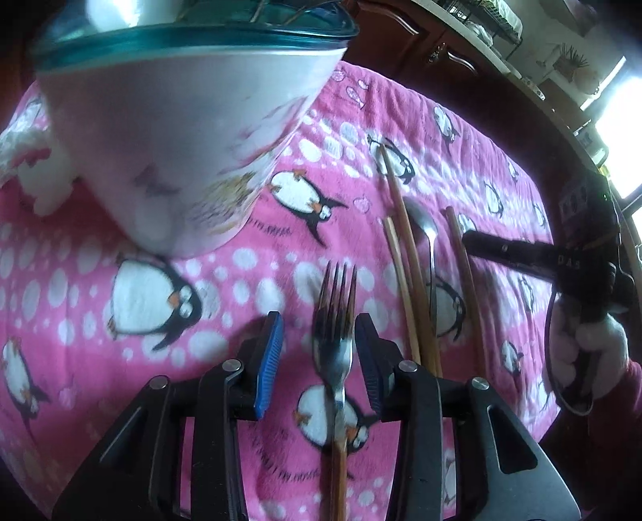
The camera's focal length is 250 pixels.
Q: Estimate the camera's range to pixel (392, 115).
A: 21.7 cm
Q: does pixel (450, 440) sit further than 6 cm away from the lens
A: yep
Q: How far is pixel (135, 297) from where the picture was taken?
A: 9.8 cm
